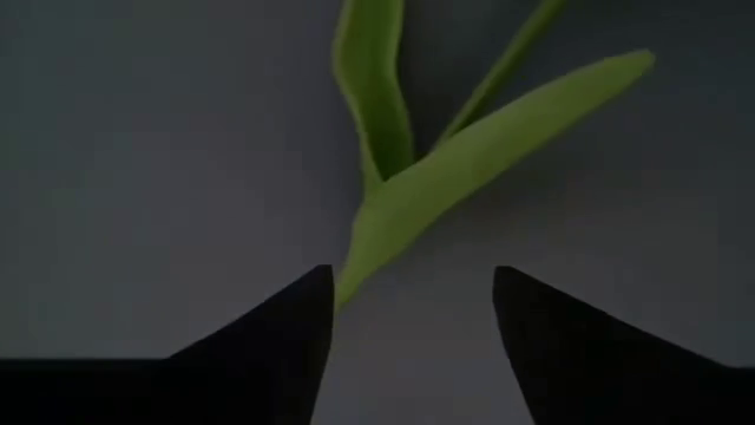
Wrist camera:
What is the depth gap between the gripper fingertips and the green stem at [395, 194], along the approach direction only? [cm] 1.1 centimeters
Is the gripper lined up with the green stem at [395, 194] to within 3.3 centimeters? yep
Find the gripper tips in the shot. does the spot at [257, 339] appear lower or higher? lower
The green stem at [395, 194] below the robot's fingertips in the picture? nope
